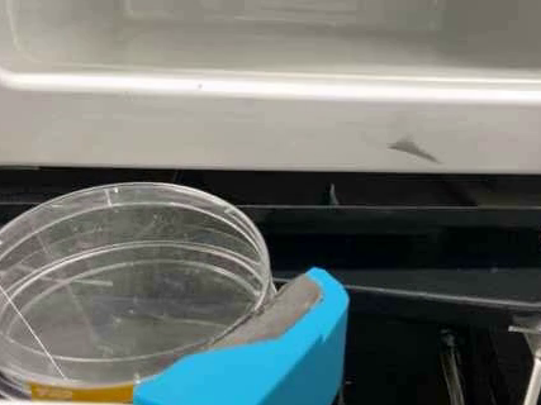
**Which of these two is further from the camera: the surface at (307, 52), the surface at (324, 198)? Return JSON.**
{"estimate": "surface at (307, 52)"}

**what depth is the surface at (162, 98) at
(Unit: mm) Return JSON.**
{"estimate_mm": 227}

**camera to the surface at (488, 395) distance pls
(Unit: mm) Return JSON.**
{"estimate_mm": 327}

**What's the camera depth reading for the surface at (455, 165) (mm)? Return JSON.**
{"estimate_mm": 245}

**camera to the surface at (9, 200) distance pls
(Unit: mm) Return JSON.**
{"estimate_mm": 236}

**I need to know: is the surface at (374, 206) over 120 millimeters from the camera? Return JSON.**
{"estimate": true}

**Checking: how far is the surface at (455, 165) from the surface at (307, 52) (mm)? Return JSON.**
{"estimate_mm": 140}

